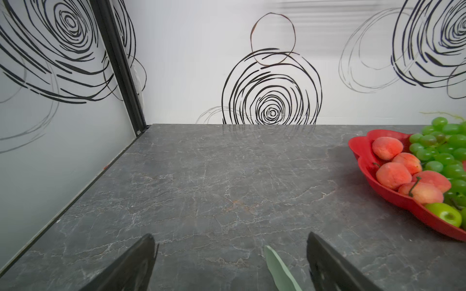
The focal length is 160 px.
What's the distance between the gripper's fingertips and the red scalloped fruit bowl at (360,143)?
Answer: about 34.4 centimetres
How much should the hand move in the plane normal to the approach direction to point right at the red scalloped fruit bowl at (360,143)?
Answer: 25.4 centimetres right and 5.2 centimetres down
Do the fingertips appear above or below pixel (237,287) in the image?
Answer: above
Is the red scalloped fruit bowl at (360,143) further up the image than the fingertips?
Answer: yes
